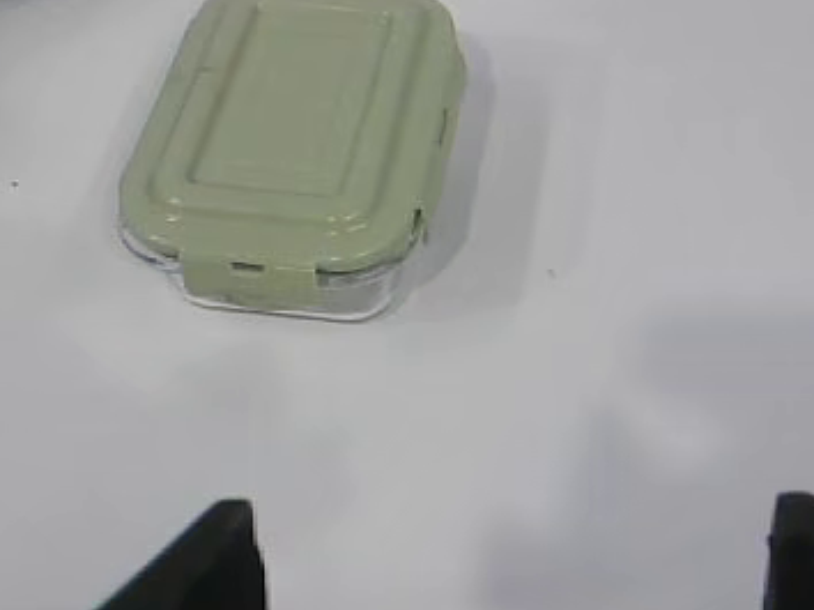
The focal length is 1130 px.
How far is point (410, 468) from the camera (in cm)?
38.4
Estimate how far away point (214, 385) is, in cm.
40.2
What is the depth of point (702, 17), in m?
0.521
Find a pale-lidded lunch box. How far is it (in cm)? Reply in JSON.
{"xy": [281, 183], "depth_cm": 38.0}
